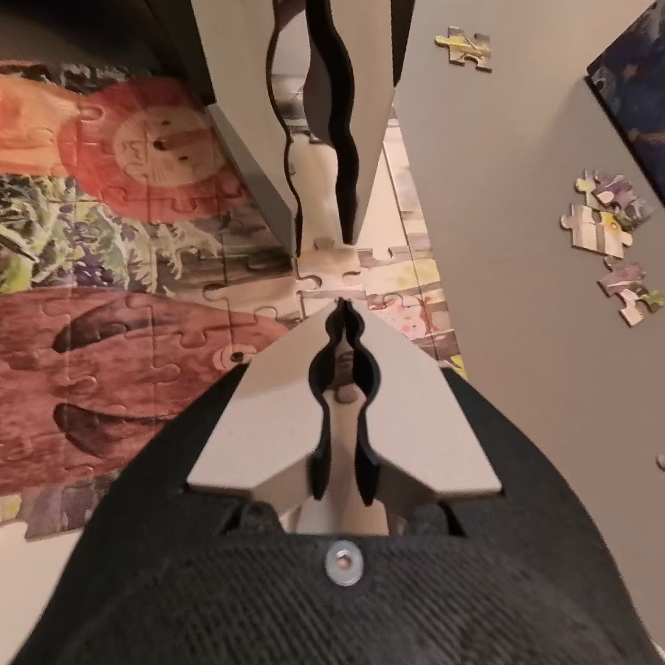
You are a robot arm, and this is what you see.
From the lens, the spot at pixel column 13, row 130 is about 16 centimeters away.
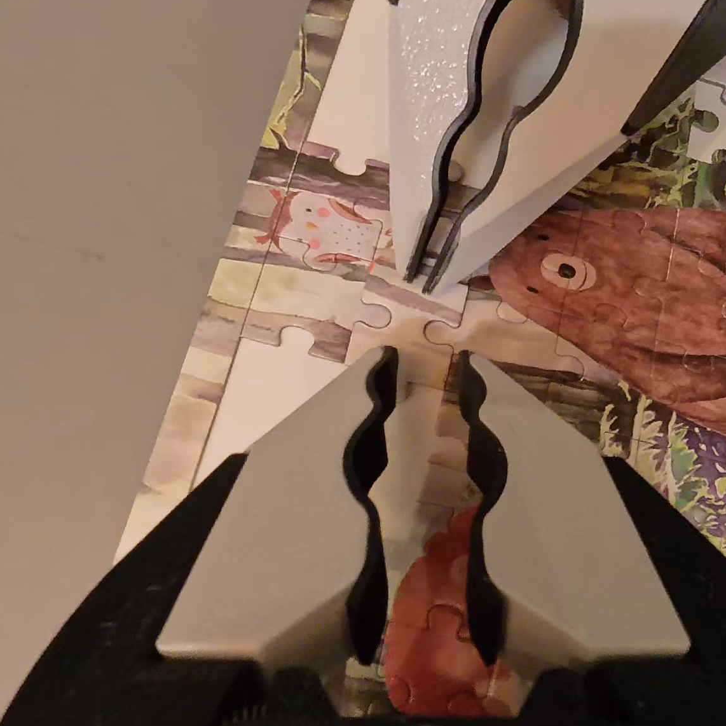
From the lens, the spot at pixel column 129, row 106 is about 18 centimeters away.
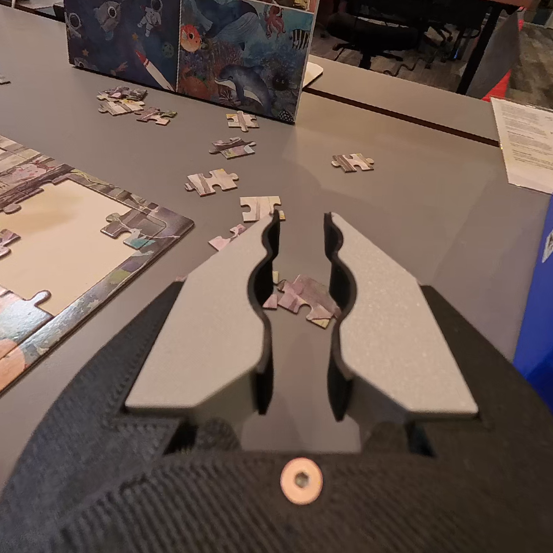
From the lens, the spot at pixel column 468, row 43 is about 318 centimeters away.
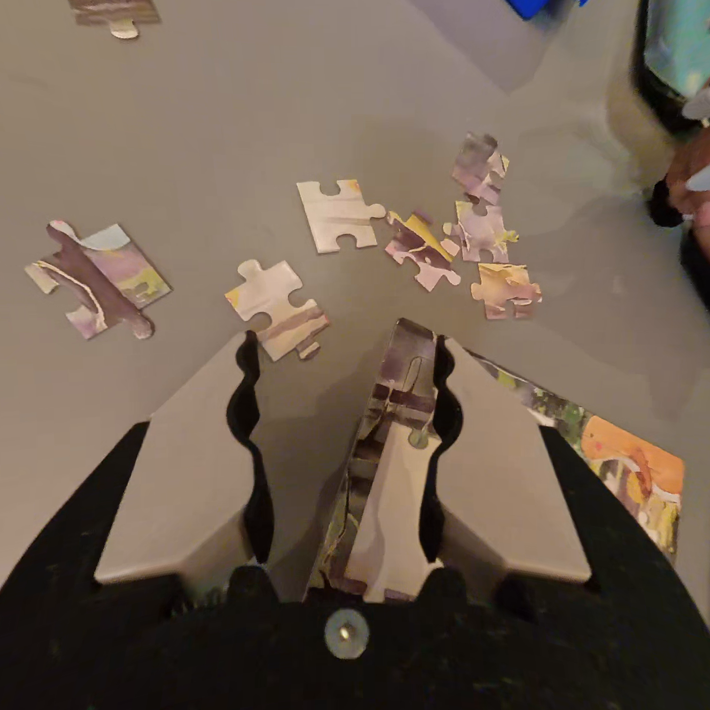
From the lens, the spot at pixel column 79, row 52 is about 15 centimeters away.
